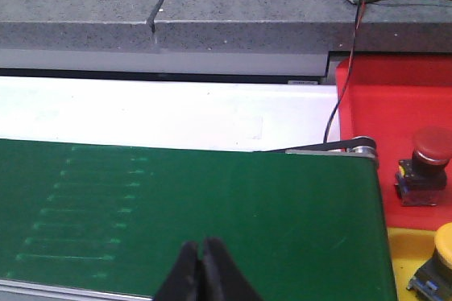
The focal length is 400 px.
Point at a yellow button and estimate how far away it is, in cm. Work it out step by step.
Pixel: (446, 237)
Opposite edges: (446, 224), (446, 265)
Apparent size = 265 - 224 = 41 px
Actual size ≈ 3.0 cm
Depth = focal length × actual size / apparent size = 400 × 3.0 / 41 = 29.3 cm
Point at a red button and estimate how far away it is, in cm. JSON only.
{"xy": [437, 143], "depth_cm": 33.7}
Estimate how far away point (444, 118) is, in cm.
45.9
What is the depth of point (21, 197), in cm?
36.3
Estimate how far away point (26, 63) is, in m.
0.613
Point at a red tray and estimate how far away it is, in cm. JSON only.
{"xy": [398, 95], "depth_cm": 49.3}
